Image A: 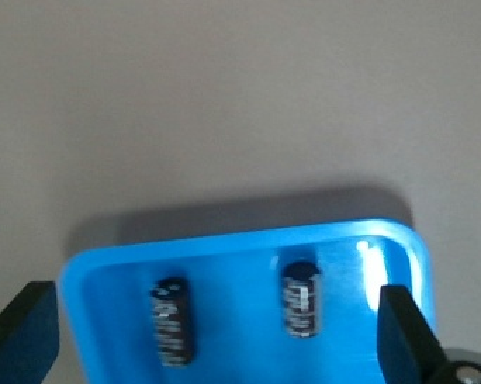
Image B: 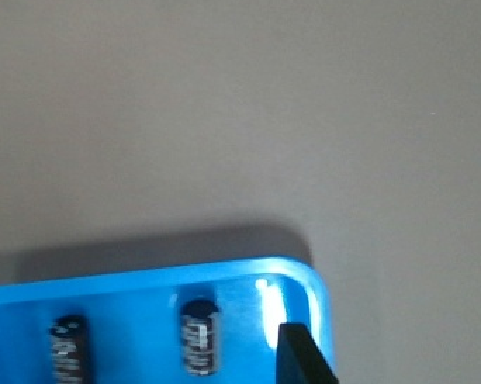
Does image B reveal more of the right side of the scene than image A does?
yes
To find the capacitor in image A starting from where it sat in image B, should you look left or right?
right
